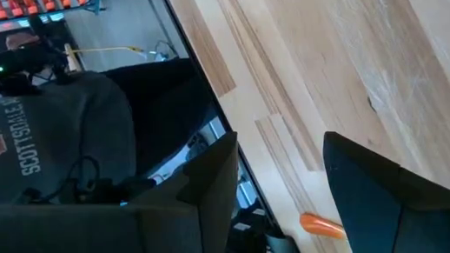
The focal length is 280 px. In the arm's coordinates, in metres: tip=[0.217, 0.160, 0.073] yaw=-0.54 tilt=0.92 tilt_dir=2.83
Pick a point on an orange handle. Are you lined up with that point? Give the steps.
Orange handle: at (317, 226)
Where the gripper would land if lowered vertically: (391, 85)
Error right in the image: about -0.031 m
Error up in the image: about -0.158 m
Image right, in the arm's axes = (cos(yaw), sin(yaw)) = (cos(-0.54), sin(-0.54)) = (0.858, -0.514)
Image up, in the arm's axes = (-sin(yaw), cos(yaw)) = (0.514, 0.858)
Move = error right * image right + error up * image up = -0.031 * (0.858, -0.514) + (-0.158) * (0.514, 0.858) = (-0.108, -0.120) m
Target = tip + move = (0.217, 0.160) + (-0.108, -0.120) = (0.109, 0.040) m
Distance to move = sqrt((-0.108)^2 + (-0.120)^2) = 0.161 m
Lined up (within 0.02 m)? 0.161 >= 0.02, so no
